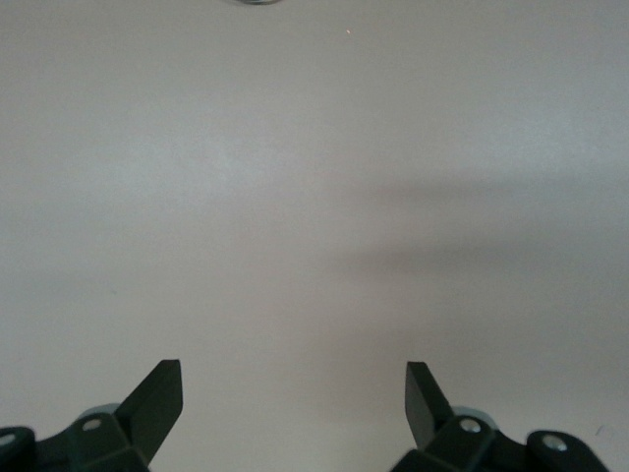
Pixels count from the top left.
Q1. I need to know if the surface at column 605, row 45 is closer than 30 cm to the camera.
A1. No.

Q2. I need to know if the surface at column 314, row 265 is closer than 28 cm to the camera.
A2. No.

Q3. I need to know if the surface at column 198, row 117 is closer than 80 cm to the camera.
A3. Yes.

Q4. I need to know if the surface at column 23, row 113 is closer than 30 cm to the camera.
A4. No.

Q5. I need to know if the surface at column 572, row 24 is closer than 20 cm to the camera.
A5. No.

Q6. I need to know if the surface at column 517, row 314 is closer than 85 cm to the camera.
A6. Yes.

